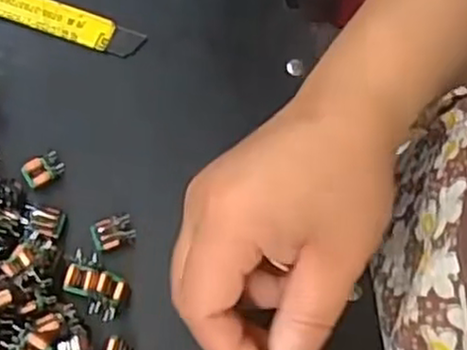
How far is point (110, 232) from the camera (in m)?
0.333
